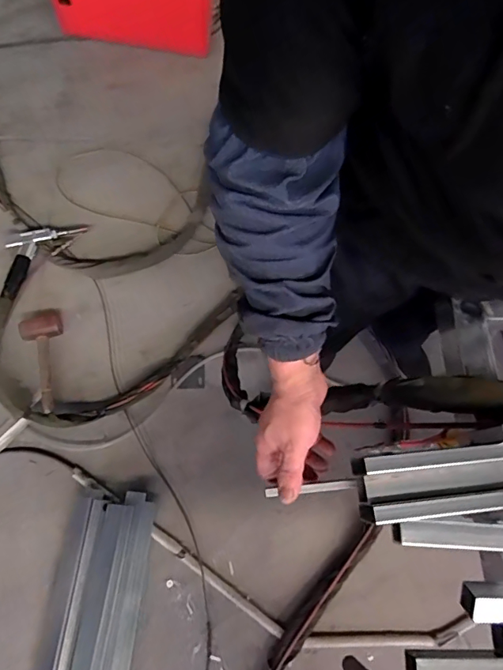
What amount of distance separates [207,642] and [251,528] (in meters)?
0.291

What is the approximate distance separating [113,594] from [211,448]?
43.8 cm

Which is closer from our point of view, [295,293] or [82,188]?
[295,293]

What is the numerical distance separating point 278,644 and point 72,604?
531mm

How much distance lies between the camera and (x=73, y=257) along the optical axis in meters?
1.486

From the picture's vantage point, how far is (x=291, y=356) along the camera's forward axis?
46.0 cm

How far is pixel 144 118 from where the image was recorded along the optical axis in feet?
5.704

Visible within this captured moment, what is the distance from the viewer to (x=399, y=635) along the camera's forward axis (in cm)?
117.3

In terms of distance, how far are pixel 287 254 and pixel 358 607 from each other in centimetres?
116.1

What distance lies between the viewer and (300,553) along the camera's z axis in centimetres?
122.2

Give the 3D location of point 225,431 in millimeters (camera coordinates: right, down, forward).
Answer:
(-77, 281, 1307)

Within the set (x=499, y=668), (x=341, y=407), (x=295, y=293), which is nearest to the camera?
(x=295, y=293)

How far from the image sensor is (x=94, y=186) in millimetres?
1606

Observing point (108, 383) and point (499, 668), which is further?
point (108, 383)

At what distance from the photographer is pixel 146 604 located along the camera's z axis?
3.836 feet

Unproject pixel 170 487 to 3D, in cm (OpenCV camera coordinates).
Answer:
(-22.6, 42.7, 126.0)

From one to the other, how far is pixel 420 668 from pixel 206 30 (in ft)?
7.639

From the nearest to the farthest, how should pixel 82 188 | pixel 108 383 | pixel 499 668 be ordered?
pixel 499 668
pixel 108 383
pixel 82 188

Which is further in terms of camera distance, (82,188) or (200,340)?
(82,188)

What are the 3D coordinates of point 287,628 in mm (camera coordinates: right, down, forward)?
(92, 750, 1152)

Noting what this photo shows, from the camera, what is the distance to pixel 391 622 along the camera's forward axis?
119.2 centimetres

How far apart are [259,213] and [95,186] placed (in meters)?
1.404

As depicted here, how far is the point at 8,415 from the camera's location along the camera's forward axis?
1340mm
